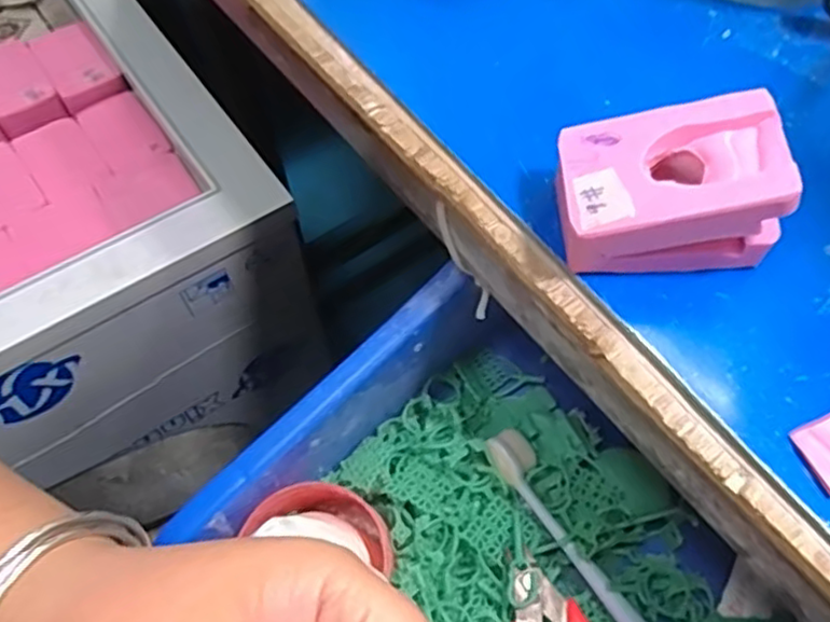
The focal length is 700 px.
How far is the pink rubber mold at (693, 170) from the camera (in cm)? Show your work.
Opposite edges: (555, 182), (802, 182)
Real span: about 8.4 cm
Apparent span = 802 - 555 = 247 px
Depth = focal length * real span / apparent span = 700 * 8.4 / 247 = 23.8 cm
